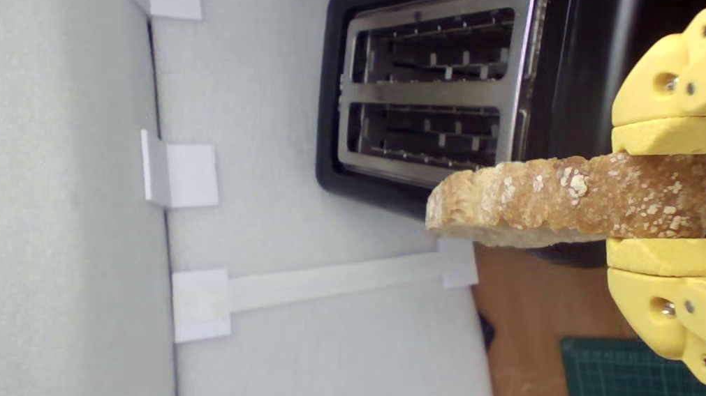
<question>Estimate how far from the lens the spot at (651, 24) is. Use cm.</question>
<answer>35.8</answer>
<question>How far does the spot at (422, 249) lie from the point of view of this shot, in cm?</question>
<answer>80.0</answer>
<question>How far back from the lens is the toaster at (556, 44), in cm?</question>
<answer>38.3</answer>
<question>How far off is the spot at (671, 387) from whoever took this picture, in cm?</question>
<answer>60.9</answer>
<question>What's the depth to the spot at (4, 364), in cm?</question>
<answer>35.2</answer>
<question>distance camera the spot at (299, 31)
Use cm.</question>
<answer>74.6</answer>
<question>What distance is the spot at (535, 31) from the camera at, in cm?</question>
<answer>39.6</answer>
